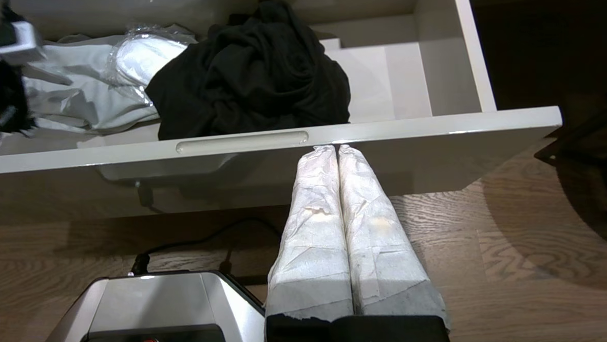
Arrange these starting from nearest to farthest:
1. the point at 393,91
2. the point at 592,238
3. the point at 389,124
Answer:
the point at 389,124
the point at 393,91
the point at 592,238

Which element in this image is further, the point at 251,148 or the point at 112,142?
the point at 112,142

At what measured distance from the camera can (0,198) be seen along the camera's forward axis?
1.323 feet

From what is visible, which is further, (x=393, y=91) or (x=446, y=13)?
(x=393, y=91)

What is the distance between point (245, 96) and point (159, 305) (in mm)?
443

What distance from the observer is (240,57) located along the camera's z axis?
1.385 feet

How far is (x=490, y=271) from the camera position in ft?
2.623

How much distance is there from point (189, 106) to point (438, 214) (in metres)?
0.677

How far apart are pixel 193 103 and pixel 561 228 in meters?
0.912

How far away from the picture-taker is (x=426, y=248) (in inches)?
32.68

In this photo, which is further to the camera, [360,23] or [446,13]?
[360,23]

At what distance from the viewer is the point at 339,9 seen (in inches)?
22.20

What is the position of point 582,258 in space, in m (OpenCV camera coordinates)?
(0.691, 0.216, 0.795)

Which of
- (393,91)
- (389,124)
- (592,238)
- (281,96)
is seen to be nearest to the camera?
(389,124)

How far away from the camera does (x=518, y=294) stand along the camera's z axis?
0.780 m

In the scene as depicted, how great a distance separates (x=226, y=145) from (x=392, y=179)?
0.698 ft

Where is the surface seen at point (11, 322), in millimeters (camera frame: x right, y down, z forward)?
(-780, 403, 881)

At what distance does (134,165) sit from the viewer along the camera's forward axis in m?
0.326

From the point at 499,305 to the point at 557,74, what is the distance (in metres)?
0.676

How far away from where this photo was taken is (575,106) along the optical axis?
90.6 centimetres

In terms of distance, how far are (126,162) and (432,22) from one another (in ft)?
1.472

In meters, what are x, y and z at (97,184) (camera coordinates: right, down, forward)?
(-0.232, 0.015, 0.373)

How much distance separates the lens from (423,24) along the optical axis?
0.526 m
